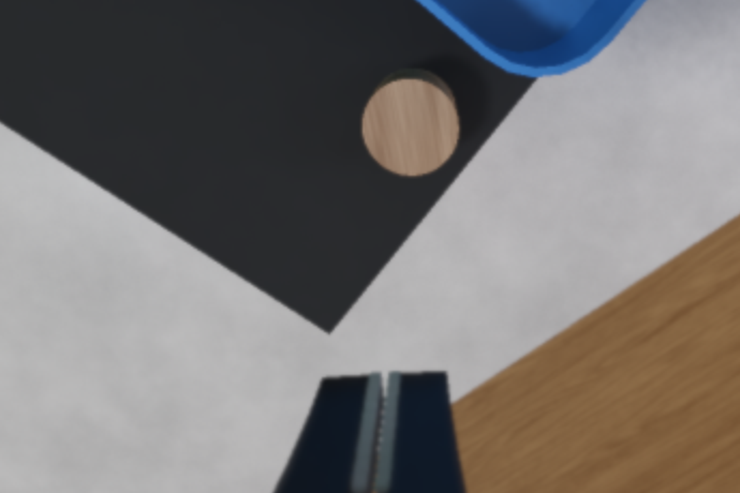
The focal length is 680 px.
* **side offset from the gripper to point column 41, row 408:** 20 centimetres to the left
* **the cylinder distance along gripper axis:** 19 centimetres
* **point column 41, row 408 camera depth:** 36 centimetres
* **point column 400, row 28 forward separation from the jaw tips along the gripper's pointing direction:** 23 centimetres
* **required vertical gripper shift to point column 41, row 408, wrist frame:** 16 centimetres down
